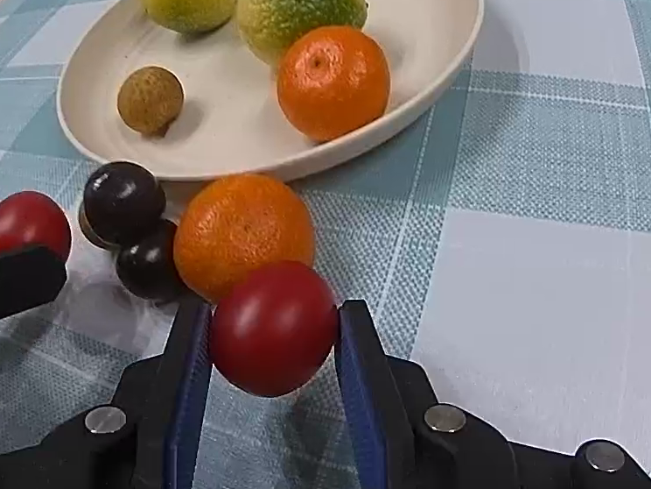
Query: Work out the camera-relative left/right, up/down and forward/back move that takes the orange located at (238,224) to the spot where the red cherry tomato located at (272,335) is. Give it in centimetres.
Result: 0.9cm right, then 2.1cm down, then 3.6cm back
Query: I'm curious, is the red cherry tomato located at (272,335) narrower than 1cm?
Result: no
